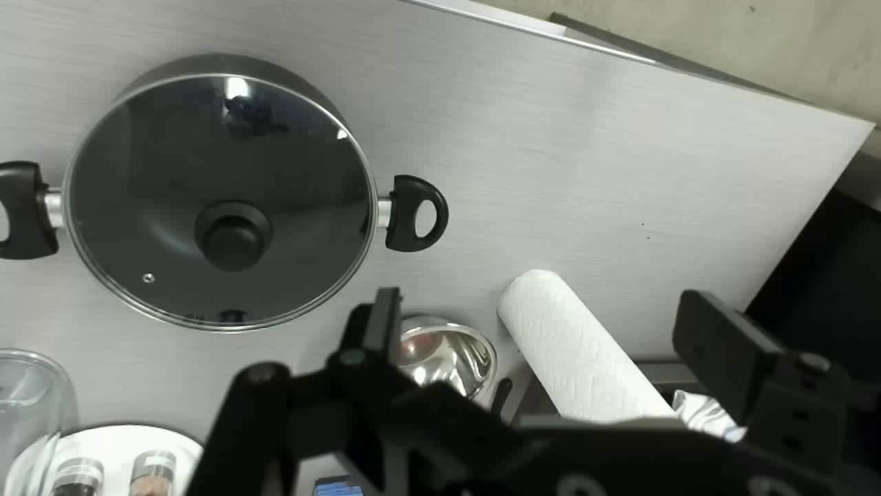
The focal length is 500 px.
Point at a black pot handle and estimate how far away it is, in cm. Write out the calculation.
Pixel: (414, 190)
Edge pixels: (414, 250), (422, 179)
Apparent size = √((422 − 414)² + (250 − 179)²) = 71 px
True size ≈ 7.4 cm
Depth = focal length × true size / apparent size = 500 × 7.4 / 71 = 52.1 cm
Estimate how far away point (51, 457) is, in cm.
61.7
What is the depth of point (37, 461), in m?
0.59
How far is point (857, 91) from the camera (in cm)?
189.8
